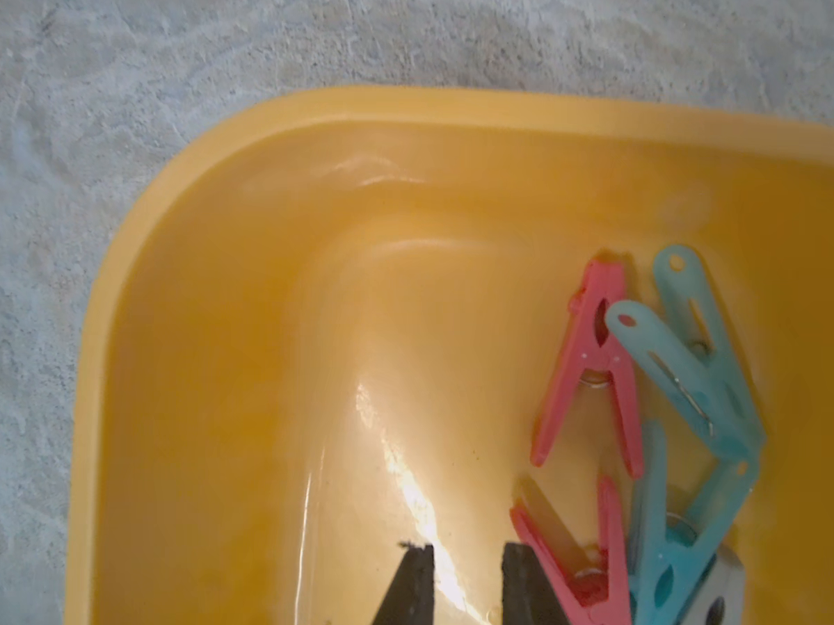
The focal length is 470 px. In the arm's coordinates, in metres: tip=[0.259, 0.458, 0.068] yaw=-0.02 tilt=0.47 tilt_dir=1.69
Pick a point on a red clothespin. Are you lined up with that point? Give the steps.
Red clothespin: at (592, 350)
Where the gripper would land: (481, 480)
Error right in the picture ≈ 0.031 m
Error up in the picture ≈ 0.038 m
Picture right, in the arm's axes = (cos(yaw), sin(yaw)) = (cos(-0.02), sin(-0.02)) = (1.000, -0.020)
Picture up, in the arm's axes = (-sin(yaw), cos(yaw)) = (0.020, 1.000)
Move = error right × picture right + error up × picture up = 0.031 × (1.000, -0.020) + 0.038 × (0.020, 1.000) = (0.032, 0.037) m
Target = tip + move = (0.259, 0.458) + (0.032, 0.037) = (0.291, 0.495) m
Length of the move = √(0.032² + 0.037²) = 0.049 m
Lined up (within 0.02 m)? 0.049 ≥ 0.02, so no
